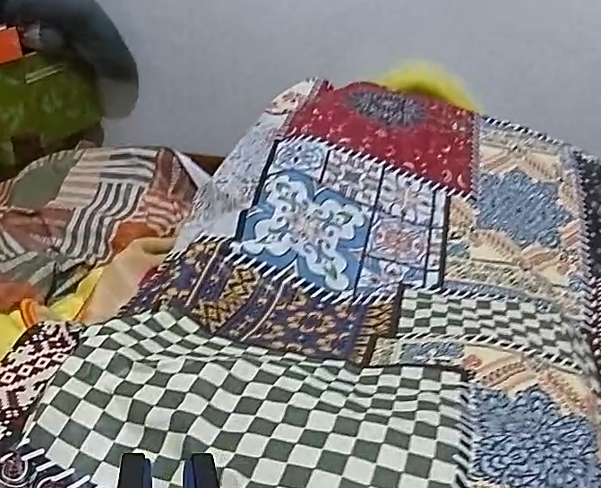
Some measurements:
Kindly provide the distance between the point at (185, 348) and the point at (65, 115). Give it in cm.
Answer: Approximately 140 cm.
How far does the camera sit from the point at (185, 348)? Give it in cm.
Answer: Approximately 37 cm.
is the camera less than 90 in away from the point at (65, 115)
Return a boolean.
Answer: True
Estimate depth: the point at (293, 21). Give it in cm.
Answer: Approximately 142 cm.
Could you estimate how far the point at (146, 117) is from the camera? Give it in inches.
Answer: Approximately 68 in.
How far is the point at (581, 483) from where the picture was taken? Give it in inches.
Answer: Approximately 11 in.
